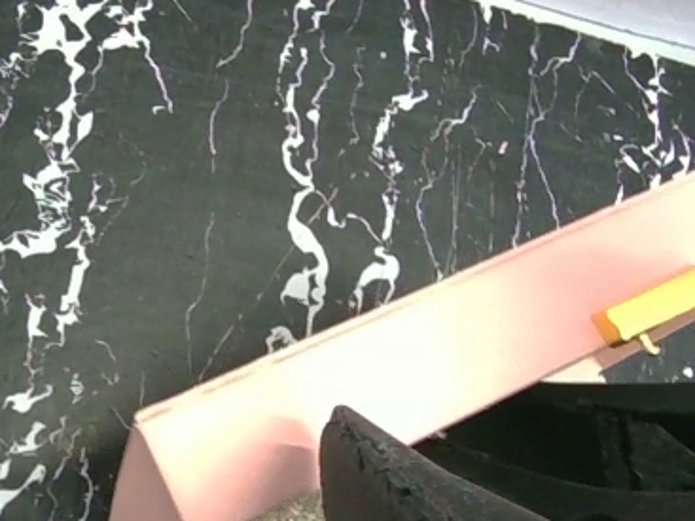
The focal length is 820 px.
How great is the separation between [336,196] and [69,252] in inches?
5.80

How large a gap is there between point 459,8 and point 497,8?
0.025 metres

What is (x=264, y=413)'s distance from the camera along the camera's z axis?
156mm

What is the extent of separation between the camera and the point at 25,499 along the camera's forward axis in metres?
0.350

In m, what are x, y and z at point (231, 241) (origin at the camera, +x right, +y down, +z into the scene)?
(-0.060, -0.010, 0.424)

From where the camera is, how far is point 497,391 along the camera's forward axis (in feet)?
0.573

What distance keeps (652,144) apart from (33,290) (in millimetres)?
377

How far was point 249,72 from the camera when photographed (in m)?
0.454

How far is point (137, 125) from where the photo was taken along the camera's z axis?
420 millimetres

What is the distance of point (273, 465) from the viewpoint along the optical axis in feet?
0.503

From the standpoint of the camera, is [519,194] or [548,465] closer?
[548,465]

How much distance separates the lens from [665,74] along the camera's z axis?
1.852 ft

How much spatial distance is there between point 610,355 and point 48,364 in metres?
0.266

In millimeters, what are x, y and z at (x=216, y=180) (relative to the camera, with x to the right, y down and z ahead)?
(-69, -42, 429)

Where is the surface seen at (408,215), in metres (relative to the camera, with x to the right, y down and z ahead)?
(0.030, -0.024, 0.468)

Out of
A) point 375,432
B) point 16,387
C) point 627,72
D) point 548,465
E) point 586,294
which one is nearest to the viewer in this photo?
point 375,432

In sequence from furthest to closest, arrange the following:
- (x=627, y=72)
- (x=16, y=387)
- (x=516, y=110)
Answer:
(x=627, y=72)
(x=516, y=110)
(x=16, y=387)

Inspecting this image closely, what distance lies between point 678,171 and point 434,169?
0.160 meters

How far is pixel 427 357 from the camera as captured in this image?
172 mm

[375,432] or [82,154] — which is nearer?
[375,432]

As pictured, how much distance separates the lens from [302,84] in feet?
1.525

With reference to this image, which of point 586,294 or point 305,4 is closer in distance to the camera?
point 586,294
